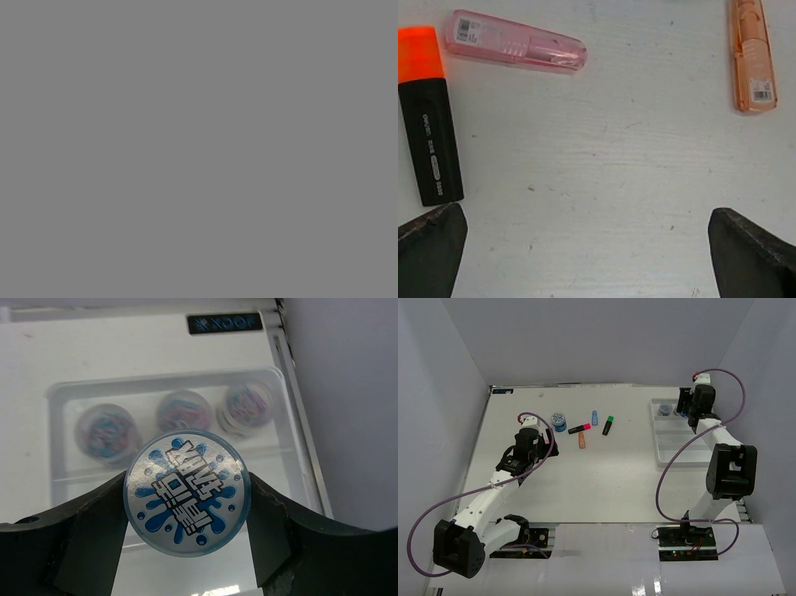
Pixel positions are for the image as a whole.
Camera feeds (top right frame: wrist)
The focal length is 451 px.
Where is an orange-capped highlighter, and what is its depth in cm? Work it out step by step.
Pixel: (426, 111)
Edges: (403, 118), (450, 111)
Span in the image = sqrt((450 - 403)^2 + (118 - 111)^2) = 48 px
Actual span ≈ 2.7 cm
Depth = focal length * actual span / span in the image = 451 * 2.7 / 48 = 25.4 cm
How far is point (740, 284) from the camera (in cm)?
11.6
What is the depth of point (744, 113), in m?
0.309
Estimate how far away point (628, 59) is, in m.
0.297
